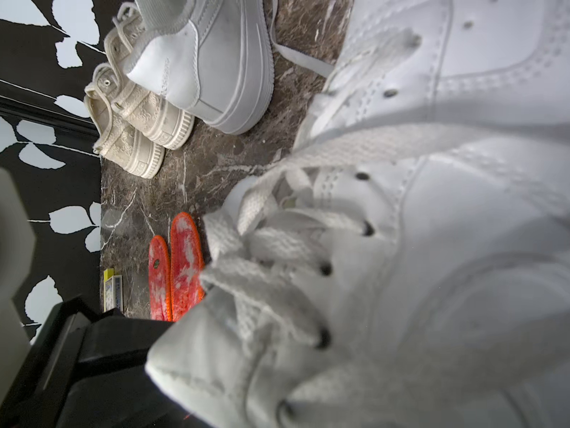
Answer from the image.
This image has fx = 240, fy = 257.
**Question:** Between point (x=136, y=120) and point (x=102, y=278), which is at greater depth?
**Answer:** point (x=102, y=278)

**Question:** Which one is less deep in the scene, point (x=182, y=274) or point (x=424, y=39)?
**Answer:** point (x=424, y=39)

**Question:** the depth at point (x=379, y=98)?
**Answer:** 2.9 inches

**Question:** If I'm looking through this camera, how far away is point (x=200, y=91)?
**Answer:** 7.3 inches

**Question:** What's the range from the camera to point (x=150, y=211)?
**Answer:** 15.8 inches

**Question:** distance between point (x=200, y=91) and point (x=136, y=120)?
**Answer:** 6.0 inches

